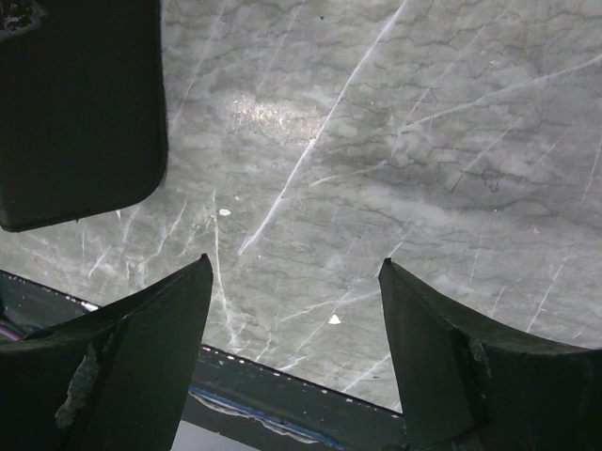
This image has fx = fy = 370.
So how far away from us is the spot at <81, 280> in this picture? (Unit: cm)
Somewhere near 32.1 centimetres.
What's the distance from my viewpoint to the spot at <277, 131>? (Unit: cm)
About 20.8 centimetres.
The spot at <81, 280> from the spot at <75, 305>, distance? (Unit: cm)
They're about 3.6 centimetres apart.
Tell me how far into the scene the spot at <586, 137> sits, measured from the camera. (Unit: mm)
It's roughly 168 millimetres from the lens.
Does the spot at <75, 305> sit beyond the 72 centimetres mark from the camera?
no
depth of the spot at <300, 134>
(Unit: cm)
I'd say 20.5 centimetres.
